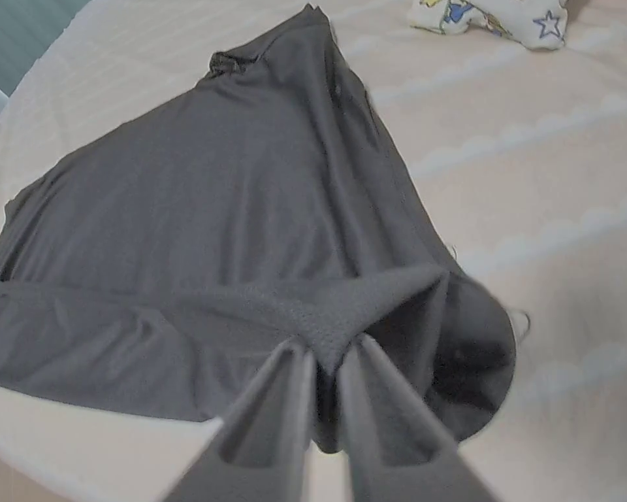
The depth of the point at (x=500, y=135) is 21.0 centimetres.
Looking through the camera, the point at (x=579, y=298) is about 16.2 centimetres away.
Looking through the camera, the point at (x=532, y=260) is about 17.9 centimetres away.
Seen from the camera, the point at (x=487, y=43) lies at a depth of 23.2 centimetres.
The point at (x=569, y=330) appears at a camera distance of 15.9 centimetres.
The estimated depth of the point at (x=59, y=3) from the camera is 122.6 centimetres.
